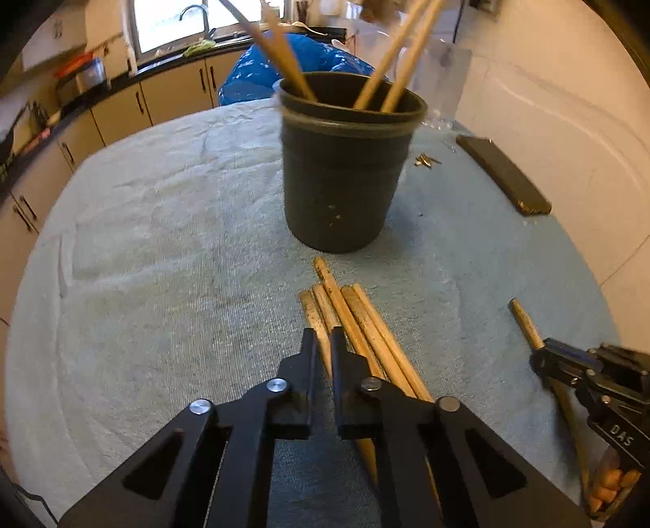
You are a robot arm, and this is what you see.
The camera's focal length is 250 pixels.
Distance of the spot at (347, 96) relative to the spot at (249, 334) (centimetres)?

roughly 13.5 cm

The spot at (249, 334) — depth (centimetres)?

That's 10.8 cm.

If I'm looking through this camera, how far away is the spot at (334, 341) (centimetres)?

I'd say 10.1 cm.

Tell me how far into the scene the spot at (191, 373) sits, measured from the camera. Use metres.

0.095 m, roughly.

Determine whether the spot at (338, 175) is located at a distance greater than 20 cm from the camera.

Nope.

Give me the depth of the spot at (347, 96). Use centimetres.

The camera is 11.5 cm from the spot at (347, 96).

